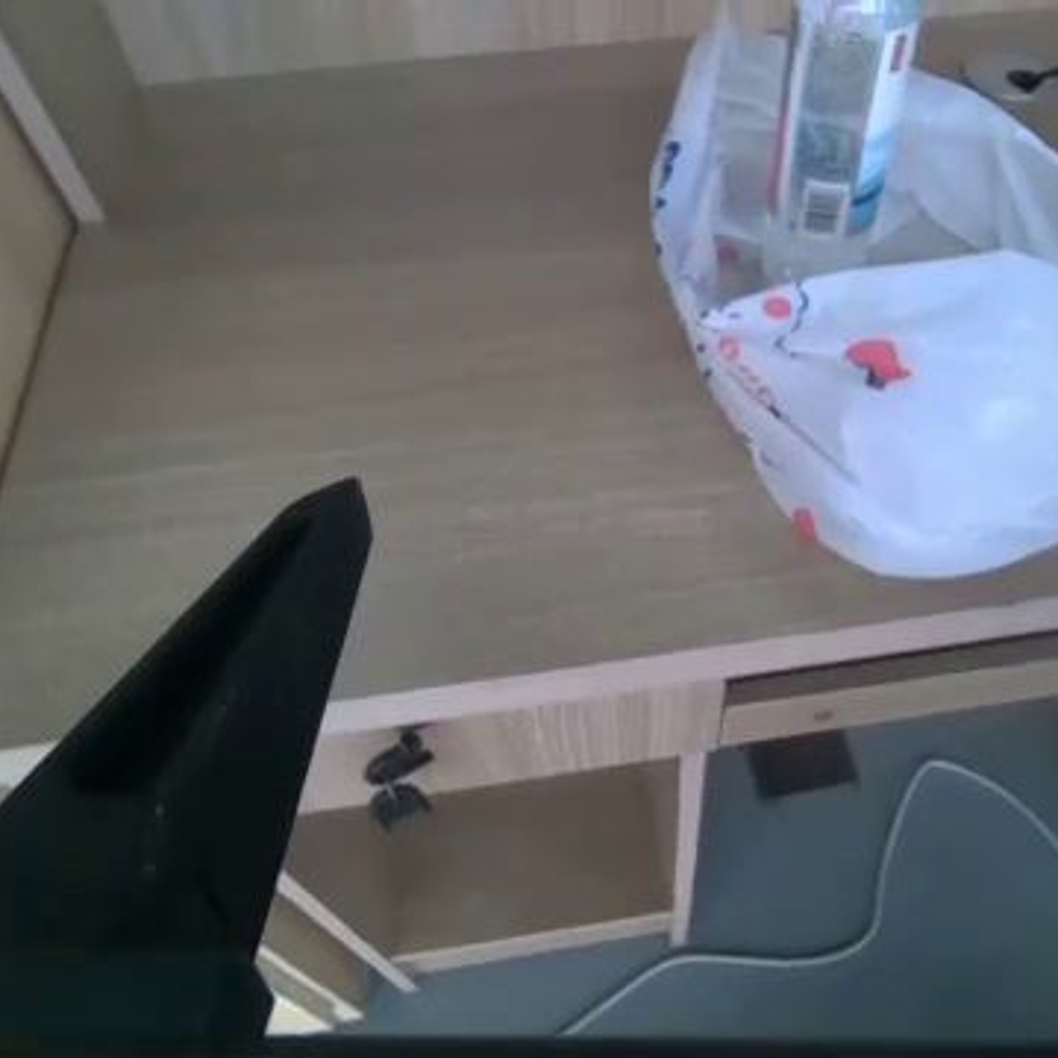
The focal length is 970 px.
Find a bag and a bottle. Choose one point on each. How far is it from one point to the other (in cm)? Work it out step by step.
Bag: pixel (947, 380), depth: about 34.2 cm
Bottle: pixel (815, 221), depth: about 47.3 cm
Gap in the image plane: about 10.6 cm
Depth gap = 47.3 - 34.2 = 13.1 cm
Straight-line distance = sqrt(gap in the image plane^2 + depth gap^2) = sqrt(10.6^2 + 13.1^2) = 16.9 cm
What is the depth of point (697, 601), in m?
0.410
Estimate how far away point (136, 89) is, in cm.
61.4
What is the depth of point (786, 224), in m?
0.484
